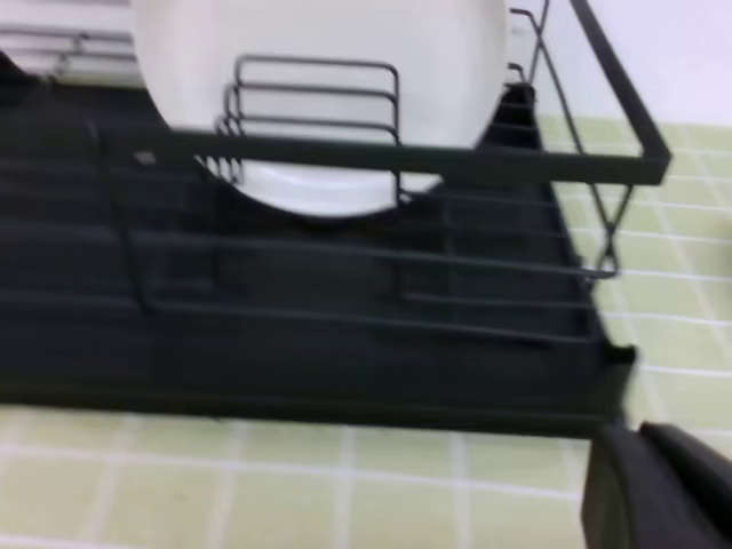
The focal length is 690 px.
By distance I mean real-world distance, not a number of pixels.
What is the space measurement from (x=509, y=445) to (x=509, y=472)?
0.01 meters

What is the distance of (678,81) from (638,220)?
0.15 meters

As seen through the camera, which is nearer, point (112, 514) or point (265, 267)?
point (112, 514)

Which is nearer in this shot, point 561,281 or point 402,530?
point 402,530

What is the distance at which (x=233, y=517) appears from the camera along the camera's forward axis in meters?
0.27

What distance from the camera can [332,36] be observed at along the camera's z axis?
15.58 inches

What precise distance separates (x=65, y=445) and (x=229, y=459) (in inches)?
2.61

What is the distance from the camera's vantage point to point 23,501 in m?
0.26

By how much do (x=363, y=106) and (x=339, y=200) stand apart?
6.2 cm

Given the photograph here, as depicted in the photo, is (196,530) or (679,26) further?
(679,26)

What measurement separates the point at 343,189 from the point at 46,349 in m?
0.18

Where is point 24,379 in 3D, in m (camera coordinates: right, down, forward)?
(-0.141, 0.036, 0.300)

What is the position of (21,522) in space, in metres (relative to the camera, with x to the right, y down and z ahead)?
(-0.121, 0.083, 0.255)

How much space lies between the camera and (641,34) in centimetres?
50.0

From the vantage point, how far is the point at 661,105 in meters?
0.53

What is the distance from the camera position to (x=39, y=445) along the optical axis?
0.927 ft

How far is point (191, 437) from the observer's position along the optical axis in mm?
291

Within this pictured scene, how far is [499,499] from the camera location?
28.3 cm

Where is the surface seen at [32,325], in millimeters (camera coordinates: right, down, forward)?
(-150, 14, 328)

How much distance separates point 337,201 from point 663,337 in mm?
189

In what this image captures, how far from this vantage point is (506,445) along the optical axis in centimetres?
29.8
